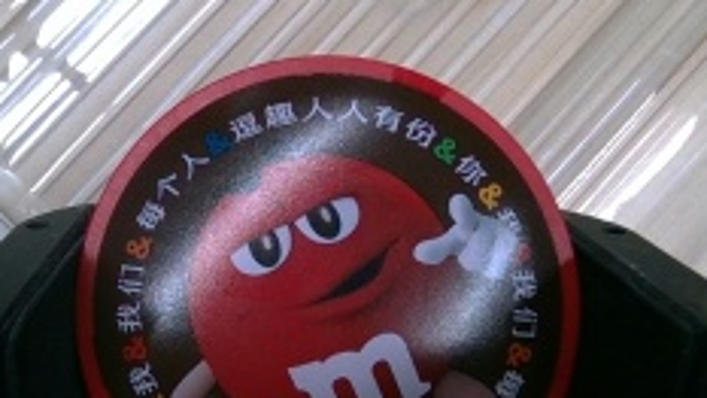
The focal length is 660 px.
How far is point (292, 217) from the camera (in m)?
0.07
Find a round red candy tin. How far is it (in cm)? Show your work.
Location: (329, 296)
Endpoints: (80, 308), (575, 308)
Span in the image = 575 - 80 = 495 px
Actual span ≈ 5.6 cm
Depth = focal length · actual span / span in the image = 660 · 5.6 / 495 = 7.5 cm
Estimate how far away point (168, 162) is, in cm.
7.4
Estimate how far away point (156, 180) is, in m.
0.07
